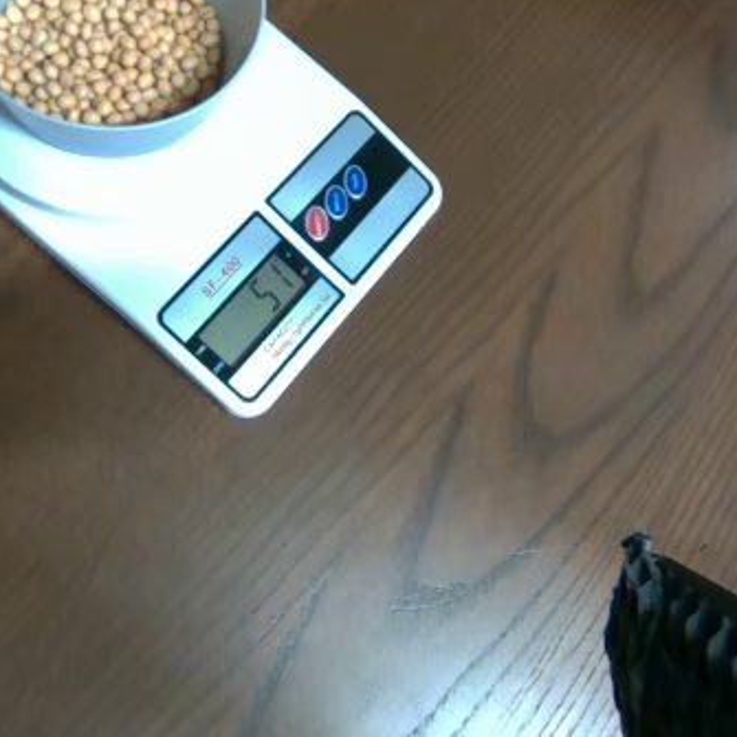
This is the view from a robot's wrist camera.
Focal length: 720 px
To reach the scale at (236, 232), the hand has to go left.
The side offset from the fingertips to the display at (269, 293) works out to 5 millimetres left.
To be level with the scale, the gripper must still advance 232 millimetres.
Measured along the approach axis, the fingertips are short of the display at (269, 293) by 222 millimetres.
